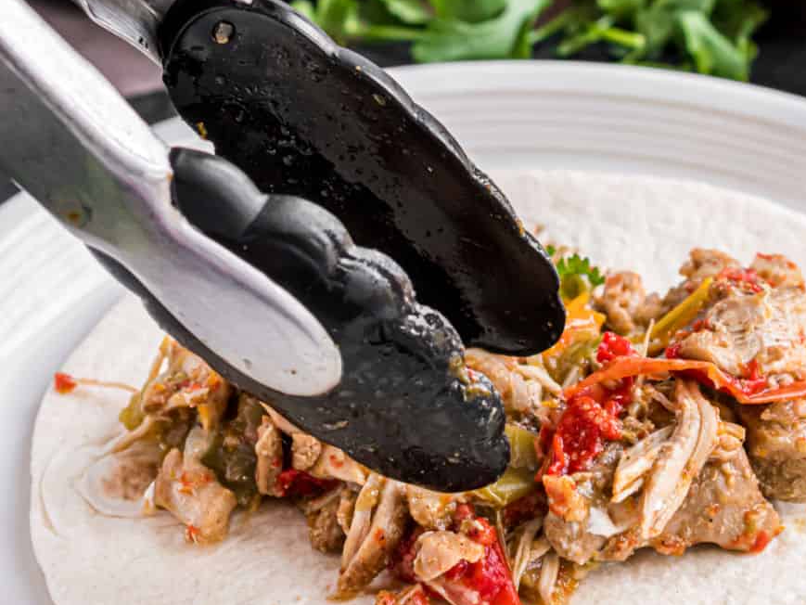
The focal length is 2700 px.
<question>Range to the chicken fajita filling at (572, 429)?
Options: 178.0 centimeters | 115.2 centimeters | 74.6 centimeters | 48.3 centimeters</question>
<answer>48.3 centimeters</answer>
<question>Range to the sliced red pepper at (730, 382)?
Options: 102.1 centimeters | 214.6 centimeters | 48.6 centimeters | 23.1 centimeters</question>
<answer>48.6 centimeters</answer>
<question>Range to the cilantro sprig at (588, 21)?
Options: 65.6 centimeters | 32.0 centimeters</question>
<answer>65.6 centimeters</answer>
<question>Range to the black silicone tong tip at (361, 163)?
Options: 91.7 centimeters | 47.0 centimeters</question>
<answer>47.0 centimeters</answer>
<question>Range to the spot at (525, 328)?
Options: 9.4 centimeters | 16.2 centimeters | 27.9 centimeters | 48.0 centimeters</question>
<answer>48.0 centimeters</answer>
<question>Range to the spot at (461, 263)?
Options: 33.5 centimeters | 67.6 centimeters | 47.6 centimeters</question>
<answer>47.6 centimeters</answer>
